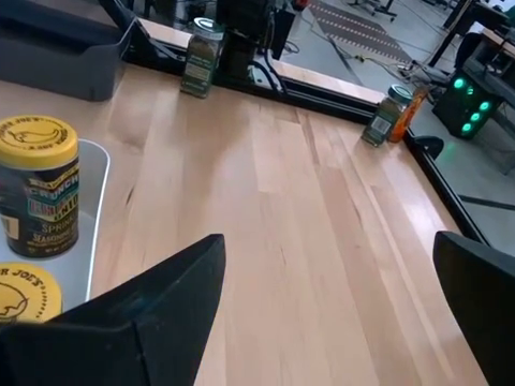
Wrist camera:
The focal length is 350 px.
If arms enter from the left and right edges of the photo and the nearer arm always does the grasp, should the right arm take the yellow-capped jar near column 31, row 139?
Answer: No.
To spot the yellow-capped jar near the beginning of an edge-to-edge sweep of the photo, should the sweep begin at the left or right edge?
Answer: Left.
